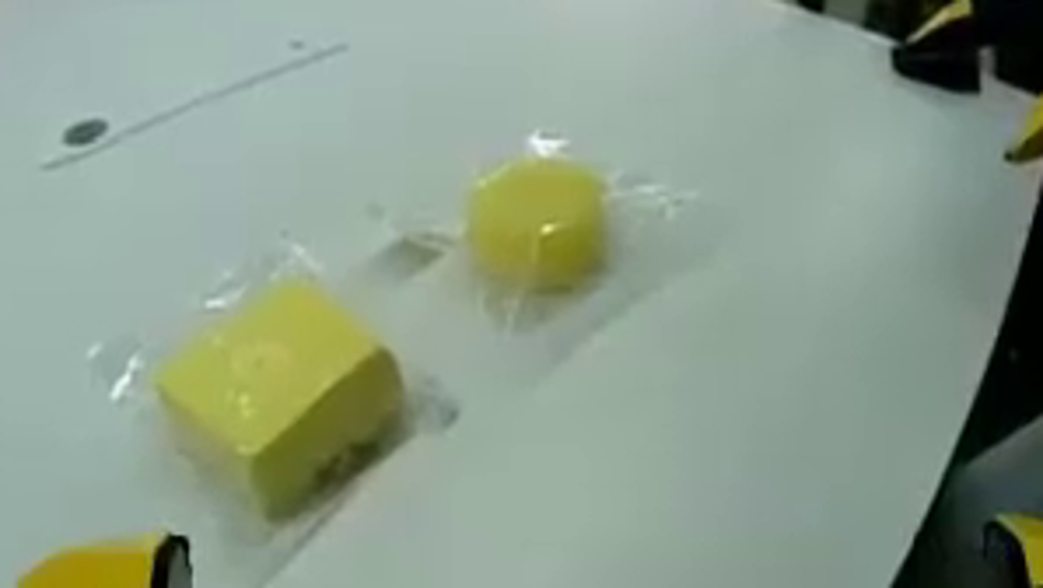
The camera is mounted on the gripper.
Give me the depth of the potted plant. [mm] not visible
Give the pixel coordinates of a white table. (x=610, y=57)
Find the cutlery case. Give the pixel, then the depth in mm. not found
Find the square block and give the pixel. (x=274, y=390)
